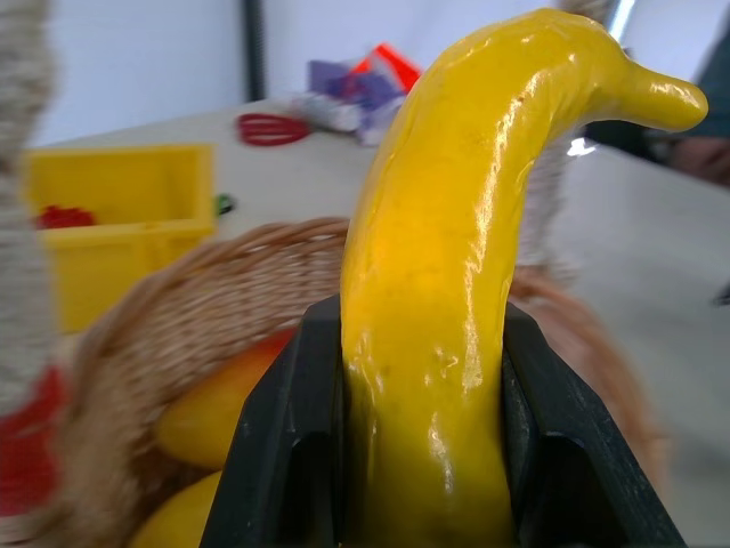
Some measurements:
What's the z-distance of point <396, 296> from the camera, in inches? 3 in.
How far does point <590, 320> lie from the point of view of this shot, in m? 0.17 m.
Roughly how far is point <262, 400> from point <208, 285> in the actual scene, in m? 0.16 m.
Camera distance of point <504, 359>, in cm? 7 cm.
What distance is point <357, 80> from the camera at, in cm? 60 cm.
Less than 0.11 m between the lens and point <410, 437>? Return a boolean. True
